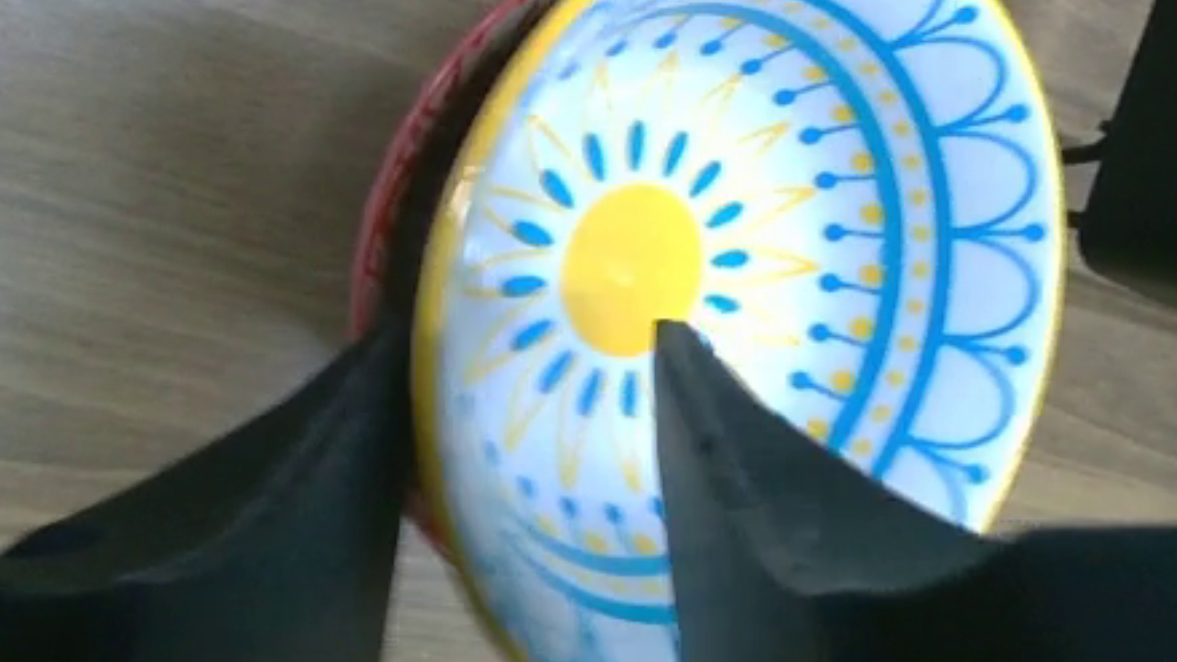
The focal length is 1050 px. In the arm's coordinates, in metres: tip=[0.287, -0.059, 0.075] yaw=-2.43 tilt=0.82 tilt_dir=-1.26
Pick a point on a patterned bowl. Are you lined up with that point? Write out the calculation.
Patterned bowl: pixel (770, 135)
Going straight down, the gripper lands at: (499, 322)
Error right in the picture ~ 0.048 m
Error up in the picture ~ 0.028 m
Picture right, in the arm's axes = (cos(yaw), sin(yaw)) = (cos(-2.43), sin(-2.43)) = (-0.757, -0.653)
Picture up, in the arm's axes = (-sin(yaw), cos(yaw)) = (0.653, -0.757)
Move = error right * picture right + error up * picture up = 0.048 * (-0.757, -0.653) + 0.028 * (0.653, -0.757) = (-0.018, -0.053) m
Goal = tip + move = (0.287, -0.059) + (-0.018, -0.053) = (0.269, -0.112) m
Length of the move = sqrt((-0.018)**2 + (-0.053)**2) = 0.056 m
Lined up (within 0.02 m)? 0.056 >= 0.02, so no
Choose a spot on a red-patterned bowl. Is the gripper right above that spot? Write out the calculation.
Red-patterned bowl: pixel (430, 132)
Going straight down, the gripper lands at: (499, 322)
Error right in the picture ~ -0.015 m
Error up in the picture ~ 0.030 m
Picture right, in the arm's axes = (cos(yaw), sin(yaw)) = (cos(-2.43), sin(-2.43)) = (-0.757, -0.653)
Picture up, in the arm's axes = (-sin(yaw), cos(yaw)) = (0.653, -0.757)
Move = error right * picture right + error up * picture up = -0.015 * (-0.757, -0.653) + 0.030 * (0.653, -0.757) = (0.031, -0.013) m
Goal = tip + move = (0.287, -0.059) + (0.031, -0.013) = (0.318, -0.072) m
Length of the move = sqrt(0.031**2 + (-0.013)**2) = 0.034 m
Lined up (within 0.02 m)? 0.034 >= 0.02, so no
